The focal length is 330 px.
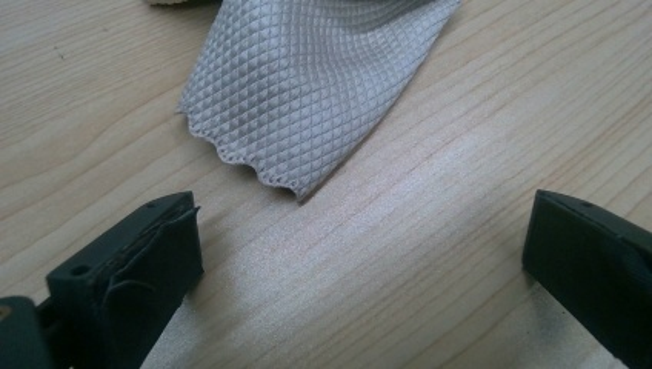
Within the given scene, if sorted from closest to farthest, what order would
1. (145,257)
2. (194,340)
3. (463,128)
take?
(145,257)
(194,340)
(463,128)

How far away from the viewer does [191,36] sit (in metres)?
0.13

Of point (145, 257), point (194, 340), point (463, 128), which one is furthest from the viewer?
point (463, 128)

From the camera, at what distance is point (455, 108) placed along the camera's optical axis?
11.4 cm

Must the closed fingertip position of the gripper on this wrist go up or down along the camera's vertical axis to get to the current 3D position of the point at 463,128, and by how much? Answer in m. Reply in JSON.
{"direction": "up", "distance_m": 0.025}

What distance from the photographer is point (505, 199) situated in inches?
3.99

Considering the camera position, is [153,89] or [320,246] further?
[153,89]

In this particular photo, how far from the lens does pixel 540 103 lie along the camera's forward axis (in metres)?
0.11

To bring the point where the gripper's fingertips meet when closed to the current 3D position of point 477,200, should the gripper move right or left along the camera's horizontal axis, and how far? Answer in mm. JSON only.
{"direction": "right", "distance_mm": 36}

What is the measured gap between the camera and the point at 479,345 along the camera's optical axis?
0.283 feet

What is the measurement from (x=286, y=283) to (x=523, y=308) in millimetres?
65

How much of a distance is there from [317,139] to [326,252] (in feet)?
0.11

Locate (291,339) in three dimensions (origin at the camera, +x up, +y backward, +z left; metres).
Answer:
(-0.041, -0.087, 0.009)

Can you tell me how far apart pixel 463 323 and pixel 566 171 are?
0.06 m

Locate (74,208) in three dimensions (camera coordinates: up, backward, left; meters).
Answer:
(-0.008, -0.101, 0.077)

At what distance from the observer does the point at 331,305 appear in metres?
0.09

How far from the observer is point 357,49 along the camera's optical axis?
117 millimetres

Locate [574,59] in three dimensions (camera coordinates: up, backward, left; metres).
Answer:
(0.046, -0.122, -0.092)

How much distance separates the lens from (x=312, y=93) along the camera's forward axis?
0.326 feet

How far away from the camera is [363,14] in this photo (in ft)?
0.39

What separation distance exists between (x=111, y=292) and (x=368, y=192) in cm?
7.0

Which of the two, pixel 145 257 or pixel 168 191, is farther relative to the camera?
pixel 168 191

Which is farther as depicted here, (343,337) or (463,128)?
(463,128)

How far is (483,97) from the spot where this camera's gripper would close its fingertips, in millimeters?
58

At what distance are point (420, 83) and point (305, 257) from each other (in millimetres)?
73

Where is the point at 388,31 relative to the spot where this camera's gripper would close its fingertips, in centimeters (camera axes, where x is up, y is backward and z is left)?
(6.3, -1.0, -1.3)

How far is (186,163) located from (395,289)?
75 mm
